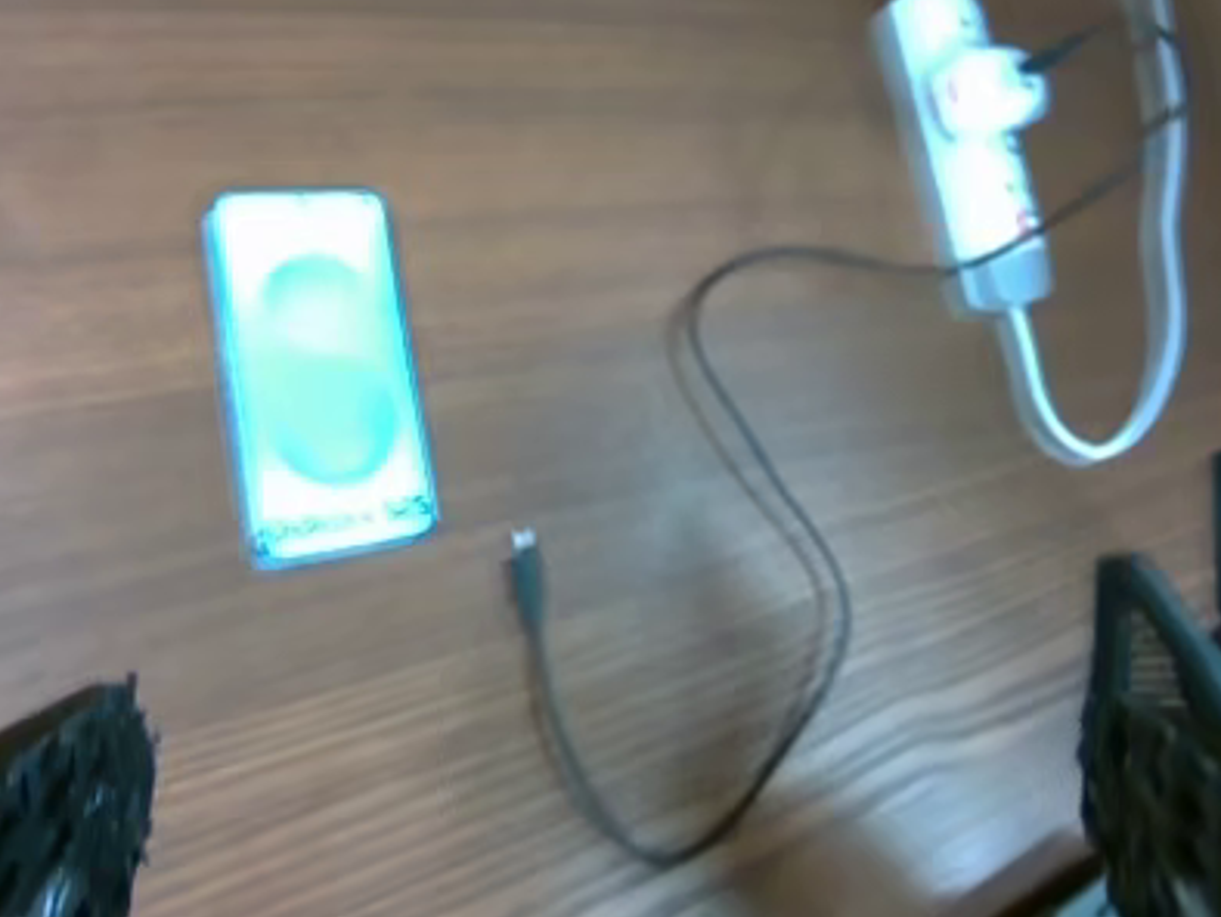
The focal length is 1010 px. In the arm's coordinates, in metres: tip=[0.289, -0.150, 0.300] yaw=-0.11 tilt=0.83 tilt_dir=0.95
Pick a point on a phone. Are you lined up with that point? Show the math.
Phone: pixel (314, 351)
Going straight down, the gripper lands at: (217, 659)
Error right in the picture ≈ 0.023 m
Error up in the picture ≈ 0.118 m
Picture right, in the arm's axes = (cos(yaw), sin(yaw)) = (cos(-0.11), sin(-0.11)) = (0.994, -0.110)
Picture up, in the arm's axes = (-sin(yaw), cos(yaw)) = (0.110, 0.994)
Move = error right × picture right + error up × picture up = 0.023 × (0.994, -0.110) + 0.118 × (0.110, 0.994) = (0.036, 0.115) m
Goal = tip + move = (0.289, -0.150) + (0.036, 0.115) = (0.325, -0.035) m
Distance to move = √(0.036² + 0.115²) = 0.121 m
Lined up (within 0.02 m)? 0.121 ≥ 0.02, so no
